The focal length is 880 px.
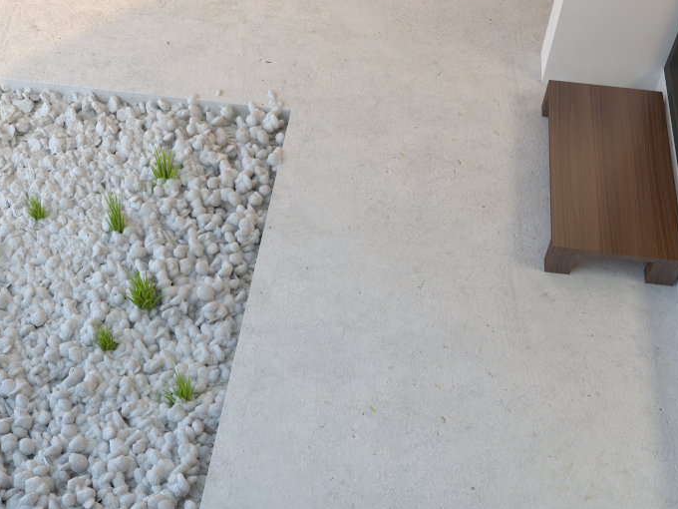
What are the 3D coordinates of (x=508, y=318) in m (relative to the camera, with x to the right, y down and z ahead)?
(0.45, 0.17, 2.31)

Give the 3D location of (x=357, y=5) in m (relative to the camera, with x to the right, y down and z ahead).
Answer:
(0.07, -0.85, 3.22)

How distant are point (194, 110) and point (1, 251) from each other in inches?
29.9

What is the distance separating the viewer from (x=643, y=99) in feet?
9.08

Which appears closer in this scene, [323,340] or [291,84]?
[323,340]

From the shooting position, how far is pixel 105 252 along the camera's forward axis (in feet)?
7.95

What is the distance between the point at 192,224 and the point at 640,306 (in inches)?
48.7

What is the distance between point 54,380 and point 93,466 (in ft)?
1.01

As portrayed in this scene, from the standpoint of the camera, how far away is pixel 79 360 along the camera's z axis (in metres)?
2.18

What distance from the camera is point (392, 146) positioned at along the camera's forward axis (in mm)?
2742

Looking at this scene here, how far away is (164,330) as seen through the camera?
2.27 metres

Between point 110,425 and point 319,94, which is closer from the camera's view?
point 110,425

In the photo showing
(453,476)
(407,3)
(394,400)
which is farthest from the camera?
(407,3)

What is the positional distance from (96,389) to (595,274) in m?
1.35

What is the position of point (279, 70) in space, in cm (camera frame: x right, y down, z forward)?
(-19, -59, 297)

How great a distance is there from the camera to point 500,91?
9.63 ft

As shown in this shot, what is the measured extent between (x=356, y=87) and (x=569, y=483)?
1.49 meters

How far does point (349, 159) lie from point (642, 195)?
846 mm

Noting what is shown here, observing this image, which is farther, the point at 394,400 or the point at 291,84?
the point at 291,84

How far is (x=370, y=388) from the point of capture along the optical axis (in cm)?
214

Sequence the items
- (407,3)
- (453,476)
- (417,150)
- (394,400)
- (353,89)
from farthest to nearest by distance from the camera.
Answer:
(407,3) > (353,89) > (417,150) > (394,400) > (453,476)

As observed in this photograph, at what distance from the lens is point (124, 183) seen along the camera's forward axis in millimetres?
2618

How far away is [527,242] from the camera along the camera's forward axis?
249cm
